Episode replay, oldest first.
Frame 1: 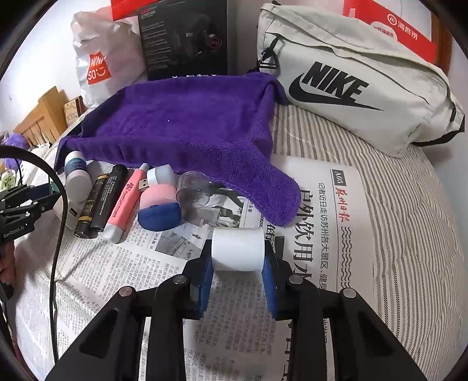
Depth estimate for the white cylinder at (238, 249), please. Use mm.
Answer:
101
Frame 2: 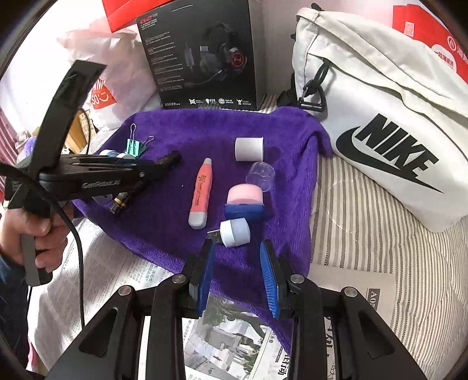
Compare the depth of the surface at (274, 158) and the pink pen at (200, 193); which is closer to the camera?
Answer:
pink pen at (200, 193)
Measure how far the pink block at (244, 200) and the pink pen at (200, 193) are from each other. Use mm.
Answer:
47
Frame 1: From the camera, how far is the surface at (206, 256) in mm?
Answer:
99
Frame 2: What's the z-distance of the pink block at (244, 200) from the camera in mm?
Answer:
161
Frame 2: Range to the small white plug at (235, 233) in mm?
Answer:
142
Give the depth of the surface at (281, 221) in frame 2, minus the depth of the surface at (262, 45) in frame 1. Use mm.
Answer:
-53
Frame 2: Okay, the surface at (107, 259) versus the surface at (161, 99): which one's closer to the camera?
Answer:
surface at (107, 259)
